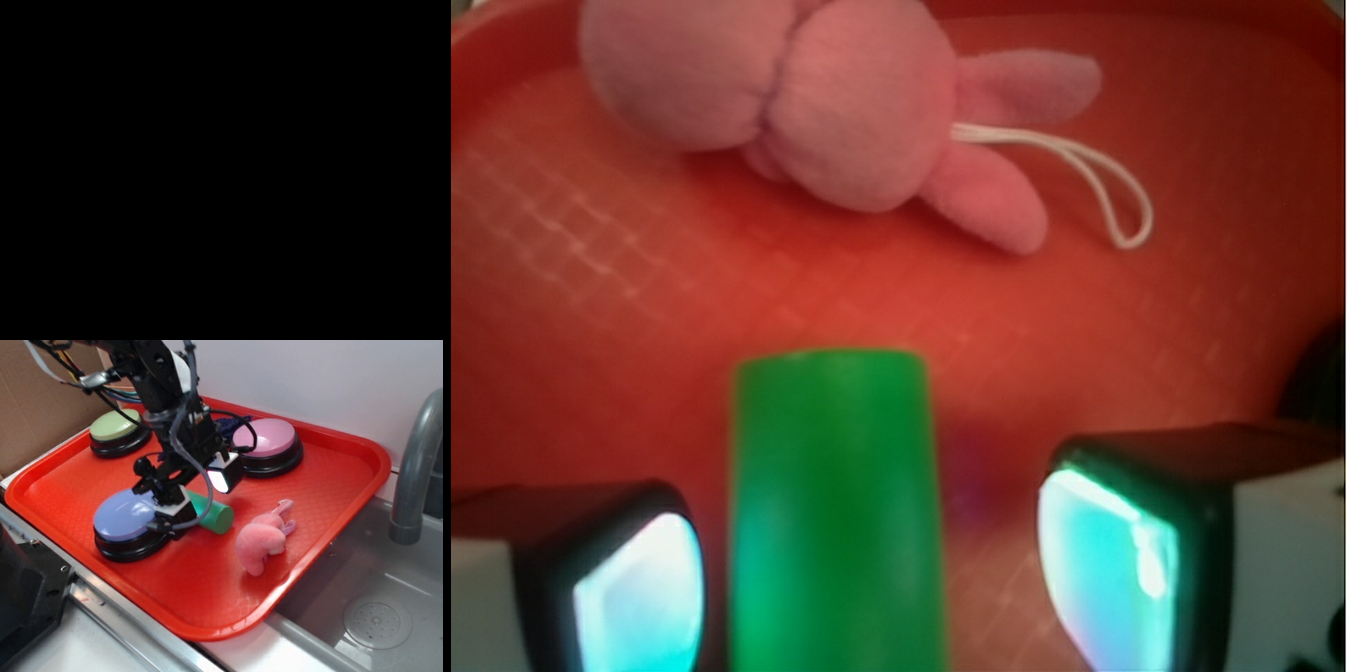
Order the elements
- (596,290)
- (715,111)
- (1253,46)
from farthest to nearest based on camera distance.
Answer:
(1253,46) → (596,290) → (715,111)

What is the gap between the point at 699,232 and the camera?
0.291ft

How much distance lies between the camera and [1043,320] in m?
0.088

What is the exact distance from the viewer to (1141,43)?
0.342ft

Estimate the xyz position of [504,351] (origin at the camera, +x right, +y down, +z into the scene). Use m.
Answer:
(-0.069, 0.002, 0.081)

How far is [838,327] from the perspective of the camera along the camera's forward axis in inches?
3.37

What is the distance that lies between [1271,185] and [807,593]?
0.128 metres

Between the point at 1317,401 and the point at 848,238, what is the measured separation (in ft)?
0.324

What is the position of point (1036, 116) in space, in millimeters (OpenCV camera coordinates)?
(27, -38, 76)

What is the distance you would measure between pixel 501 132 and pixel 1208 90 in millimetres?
163

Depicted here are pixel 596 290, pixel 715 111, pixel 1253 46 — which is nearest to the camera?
pixel 715 111

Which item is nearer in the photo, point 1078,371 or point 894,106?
point 894,106

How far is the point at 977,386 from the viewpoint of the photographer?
0.085m

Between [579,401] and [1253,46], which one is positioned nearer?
[579,401]

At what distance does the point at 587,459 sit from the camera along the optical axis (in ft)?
0.256

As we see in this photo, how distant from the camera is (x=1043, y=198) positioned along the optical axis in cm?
9.4

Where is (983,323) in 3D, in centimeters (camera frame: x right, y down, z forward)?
(2.0, -0.4, 8.8)

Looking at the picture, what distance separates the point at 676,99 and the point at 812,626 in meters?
0.071

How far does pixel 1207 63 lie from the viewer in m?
0.105

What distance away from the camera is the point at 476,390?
80mm

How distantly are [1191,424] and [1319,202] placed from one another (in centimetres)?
6.8

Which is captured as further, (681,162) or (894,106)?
(681,162)
